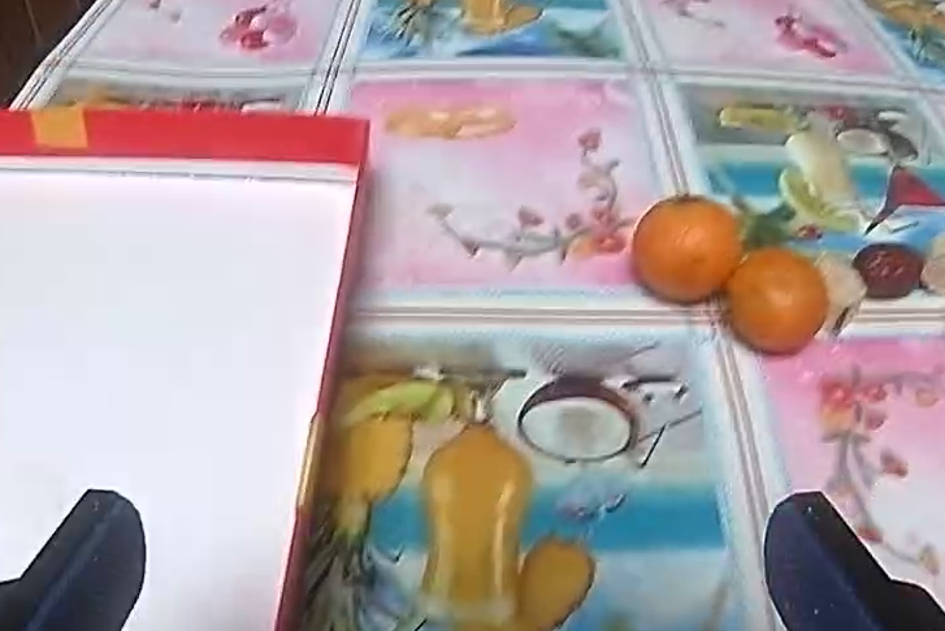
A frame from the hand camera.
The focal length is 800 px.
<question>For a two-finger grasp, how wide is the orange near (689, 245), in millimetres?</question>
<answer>33 millimetres</answer>
